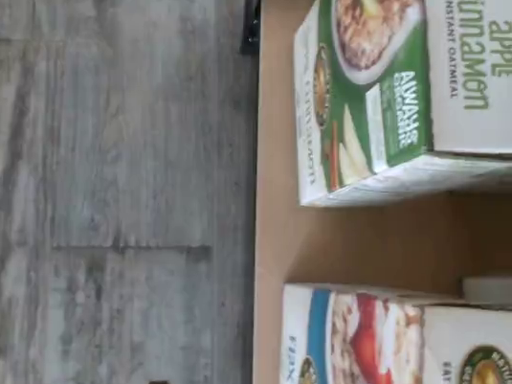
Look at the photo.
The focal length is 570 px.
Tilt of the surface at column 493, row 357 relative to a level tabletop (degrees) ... 5
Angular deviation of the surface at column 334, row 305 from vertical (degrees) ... 7
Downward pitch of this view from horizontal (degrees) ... 81
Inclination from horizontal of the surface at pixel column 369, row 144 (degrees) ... 87
